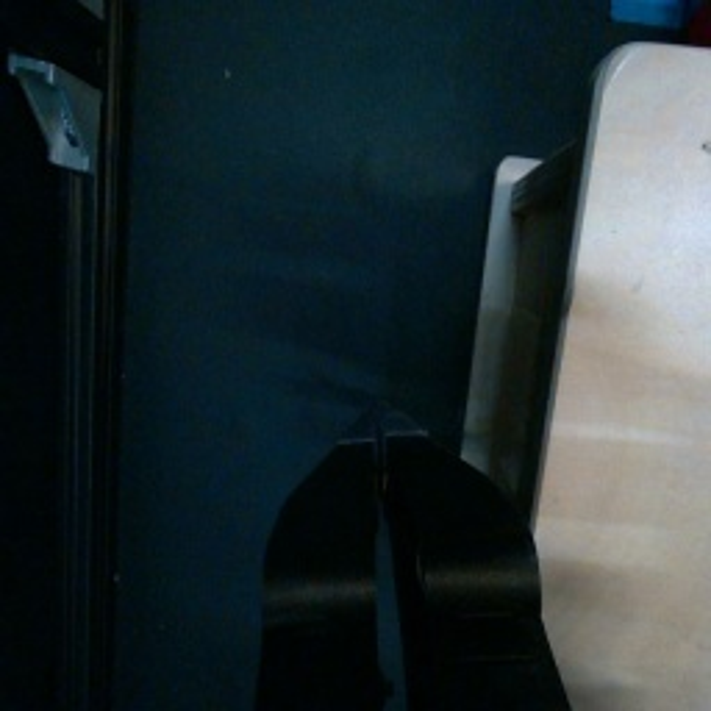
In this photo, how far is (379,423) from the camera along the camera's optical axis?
12.4 cm

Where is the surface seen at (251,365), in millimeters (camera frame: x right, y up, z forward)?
(-59, -4, 248)

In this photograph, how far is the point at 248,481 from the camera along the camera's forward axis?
0.255m

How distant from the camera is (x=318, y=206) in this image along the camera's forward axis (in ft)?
0.774

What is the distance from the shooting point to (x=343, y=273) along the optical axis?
239 millimetres

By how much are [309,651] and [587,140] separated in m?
0.107

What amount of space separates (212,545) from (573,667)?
0.205 meters

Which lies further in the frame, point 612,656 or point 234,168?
point 234,168

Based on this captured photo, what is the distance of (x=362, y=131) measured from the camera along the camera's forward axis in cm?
23.1

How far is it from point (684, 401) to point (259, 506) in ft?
0.691

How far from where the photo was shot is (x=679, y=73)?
10.3 centimetres

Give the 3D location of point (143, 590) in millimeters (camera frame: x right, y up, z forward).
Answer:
(-132, -109, 267)

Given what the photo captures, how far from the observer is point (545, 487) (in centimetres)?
11.5

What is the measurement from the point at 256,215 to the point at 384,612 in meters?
0.189

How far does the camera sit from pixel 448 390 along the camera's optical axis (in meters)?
0.241

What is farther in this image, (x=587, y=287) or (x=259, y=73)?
(x=259, y=73)

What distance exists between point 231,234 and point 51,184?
0.089 metres

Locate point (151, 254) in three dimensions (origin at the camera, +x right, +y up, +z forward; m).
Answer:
(-0.116, 0.043, 0.245)

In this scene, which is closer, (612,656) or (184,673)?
(612,656)

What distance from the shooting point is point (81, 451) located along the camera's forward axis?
0.232 m

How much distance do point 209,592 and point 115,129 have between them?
206 mm
